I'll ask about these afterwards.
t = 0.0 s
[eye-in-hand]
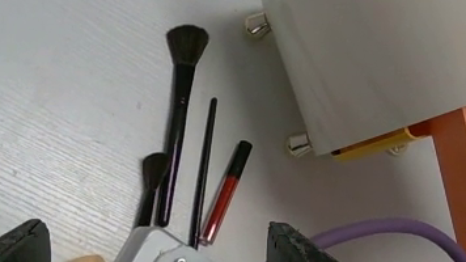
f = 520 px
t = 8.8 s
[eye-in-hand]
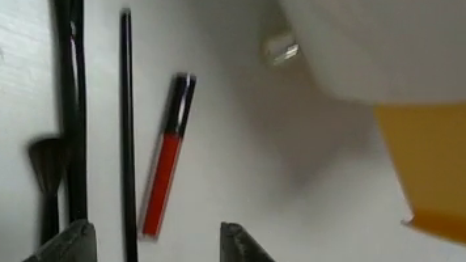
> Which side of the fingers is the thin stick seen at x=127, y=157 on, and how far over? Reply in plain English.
About 0.024 meters left.
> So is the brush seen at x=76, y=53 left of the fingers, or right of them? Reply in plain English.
Should be left.
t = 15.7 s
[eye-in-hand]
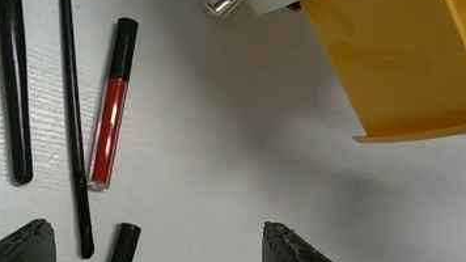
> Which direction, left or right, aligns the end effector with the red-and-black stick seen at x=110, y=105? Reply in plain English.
Left, that's it.
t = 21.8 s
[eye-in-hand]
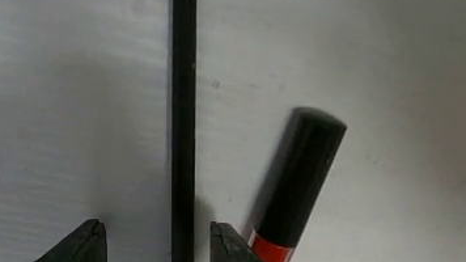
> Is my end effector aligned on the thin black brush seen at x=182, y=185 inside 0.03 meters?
Yes.
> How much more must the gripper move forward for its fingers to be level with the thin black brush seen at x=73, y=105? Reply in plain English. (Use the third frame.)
0.138 meters ahead.
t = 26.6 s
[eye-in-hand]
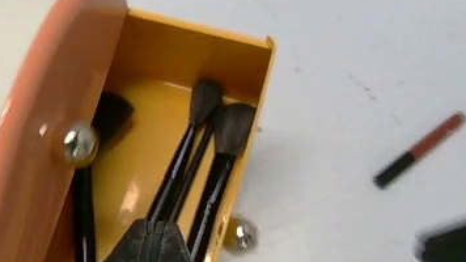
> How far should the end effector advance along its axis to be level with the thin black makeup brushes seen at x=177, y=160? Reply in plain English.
Around 0.146 meters forward.
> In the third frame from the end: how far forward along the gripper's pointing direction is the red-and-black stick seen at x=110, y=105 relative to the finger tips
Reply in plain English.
Looks like 0.144 meters.
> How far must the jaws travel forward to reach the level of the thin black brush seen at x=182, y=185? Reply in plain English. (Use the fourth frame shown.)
0.009 meters in the pointing direction.
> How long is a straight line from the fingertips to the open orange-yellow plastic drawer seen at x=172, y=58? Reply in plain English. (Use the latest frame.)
0.213 meters in a straight line.
